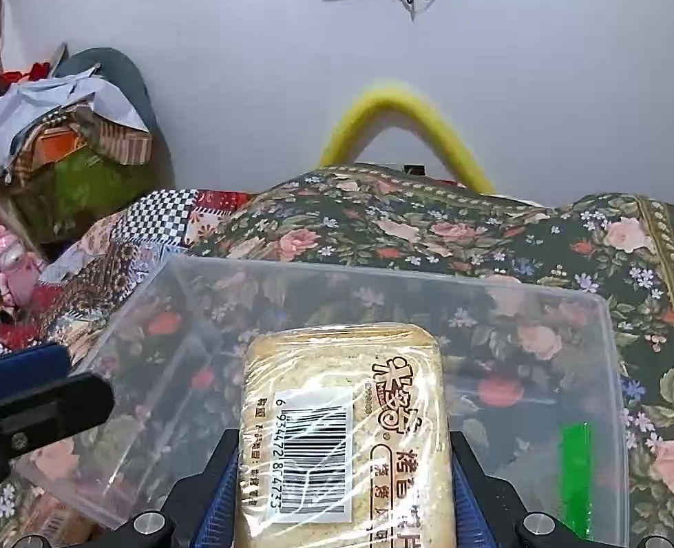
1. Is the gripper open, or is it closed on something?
Closed on a packaged snack
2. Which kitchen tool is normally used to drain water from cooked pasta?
A colander
3. Which of the green stick snack @ <575, 473> and pixel <340, 237> is at the greater distance from the camera?
pixel <340, 237>
4. Checking: how far is pixel <245, 407> from my camera right now? (Unit: m) No need to be exact.
0.11
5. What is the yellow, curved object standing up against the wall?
It looks like a thick yellow tube or handle bent into an arch.
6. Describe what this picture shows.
A gripper holds a wrapped, pale block-shaped snack with a barcode over a clear plastic container that has a green item inside, all on top of dark floral fabric near a pale wall.
